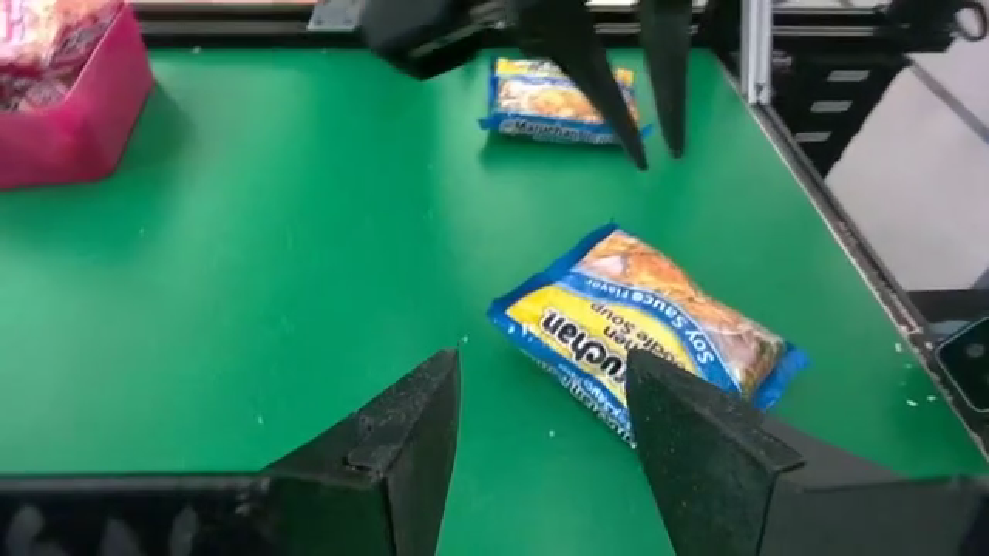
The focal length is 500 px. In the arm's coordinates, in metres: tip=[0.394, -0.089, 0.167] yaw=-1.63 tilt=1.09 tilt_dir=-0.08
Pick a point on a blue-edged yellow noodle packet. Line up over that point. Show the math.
Blue-edged yellow noodle packet: at (642, 334)
Where the gripper would land: below the image
Error right in the image: about 0.072 m
Error up in the image: about 0.100 m
Image right, in the arm's axes = (cos(yaw), sin(yaw)) = (cos(-1.63), sin(-1.63)) = (-0.059, -0.998)
Image up, in the arm's axes = (-sin(yaw), cos(yaw)) = (0.998, -0.059)
Move = error right * image right + error up * image up = 0.072 * (-0.059, -0.998) + 0.100 * (0.998, -0.059) = (0.096, -0.078) m
Target = tip + move = (0.394, -0.089) + (0.096, -0.078) = (0.490, -0.167) m
Length of the move = sqrt(0.096^2 + (-0.078)^2) = 0.124 m
Lined up to begin with (within 0.02 m)? 0.124 >= 0.02, so no
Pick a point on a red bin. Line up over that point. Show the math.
Red bin: at (62, 107)
Where the gripper would land: below the image
Error right in the image: about -0.310 m
Error up in the image: about 0.261 m
Image right, in the arm's axes = (cos(yaw), sin(yaw)) = (cos(-1.63), sin(-1.63)) = (-0.059, -0.998)
Image up, in the arm's axes = (-sin(yaw), cos(yaw)) = (0.998, -0.059)
Move = error right * image right + error up * image up = -0.310 * (-0.059, -0.998) + 0.261 * (0.998, -0.059) = (0.279, 0.294) m
Target = tip + move = (0.394, -0.089) + (0.279, 0.294) = (0.673, 0.205) m
Length of the move = sqrt(0.279^2 + 0.294^2) = 0.405 m
Lined up to begin with (within 0.02 m)? 0.405 >= 0.02, so no
